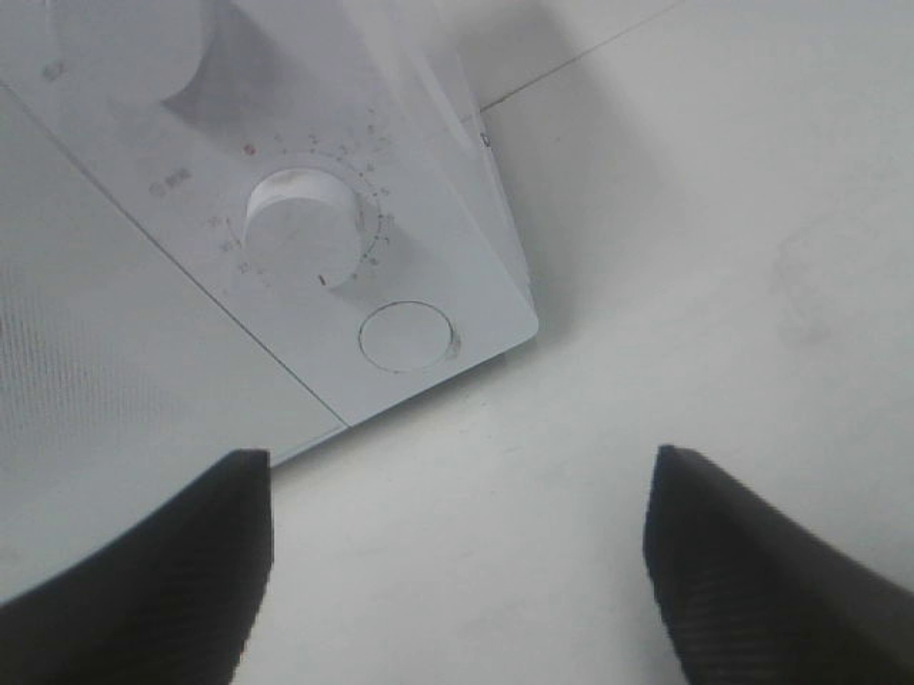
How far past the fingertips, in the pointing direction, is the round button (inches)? 5.8 inches.
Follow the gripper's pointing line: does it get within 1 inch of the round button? No.
